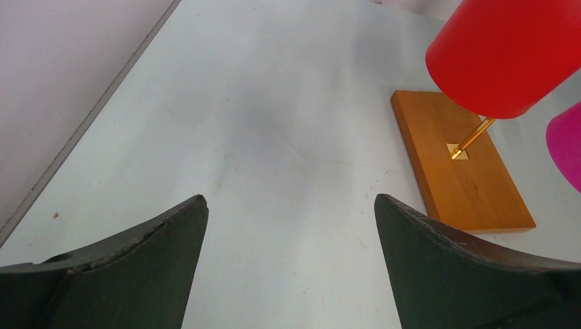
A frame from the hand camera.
Input: What's the depth to the pink bowl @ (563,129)?
Output: 181 millimetres.
Input: Looking at the gripper, is the pink bowl off to its left or its right?
Output: That's right.
